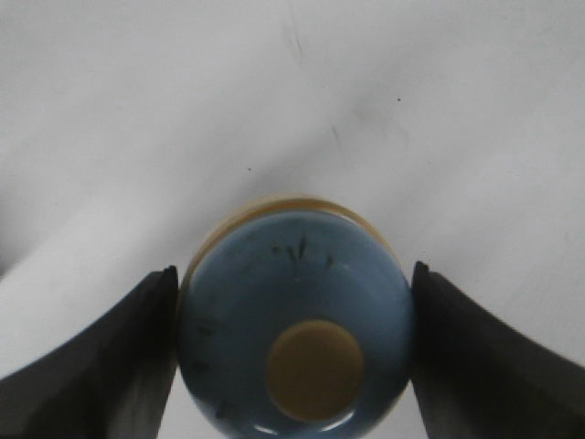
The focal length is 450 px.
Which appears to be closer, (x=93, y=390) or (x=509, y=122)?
(x=93, y=390)

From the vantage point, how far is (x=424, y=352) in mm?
104

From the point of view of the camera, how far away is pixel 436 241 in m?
0.21

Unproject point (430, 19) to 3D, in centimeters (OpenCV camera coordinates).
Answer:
(6.6, -8.7, 21.8)

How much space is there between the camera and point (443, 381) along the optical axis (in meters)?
0.10

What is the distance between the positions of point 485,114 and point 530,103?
2.4 cm

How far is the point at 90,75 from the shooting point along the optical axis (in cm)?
19.6

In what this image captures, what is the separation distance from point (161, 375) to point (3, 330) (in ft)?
0.41

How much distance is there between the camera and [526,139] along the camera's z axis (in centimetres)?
22.1

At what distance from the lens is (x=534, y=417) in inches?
2.64

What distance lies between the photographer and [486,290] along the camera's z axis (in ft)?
0.70

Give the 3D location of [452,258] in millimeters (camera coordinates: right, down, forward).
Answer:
(75, 28, 213)

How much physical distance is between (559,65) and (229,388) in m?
0.22

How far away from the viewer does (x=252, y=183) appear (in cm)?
20.2

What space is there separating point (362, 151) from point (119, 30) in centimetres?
12.1

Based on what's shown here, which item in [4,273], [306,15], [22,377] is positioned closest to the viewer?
[22,377]

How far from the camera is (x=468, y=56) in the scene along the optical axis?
8.63 inches

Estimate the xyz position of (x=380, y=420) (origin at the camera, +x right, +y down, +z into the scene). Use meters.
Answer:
(0.019, 0.048, 0.099)

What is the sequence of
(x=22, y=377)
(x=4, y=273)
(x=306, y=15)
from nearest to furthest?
(x=22, y=377) < (x=4, y=273) < (x=306, y=15)

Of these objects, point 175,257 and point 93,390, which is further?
point 175,257

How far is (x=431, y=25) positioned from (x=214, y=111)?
11.3 cm

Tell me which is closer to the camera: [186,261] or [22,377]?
[22,377]

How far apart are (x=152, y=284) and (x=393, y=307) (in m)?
0.06
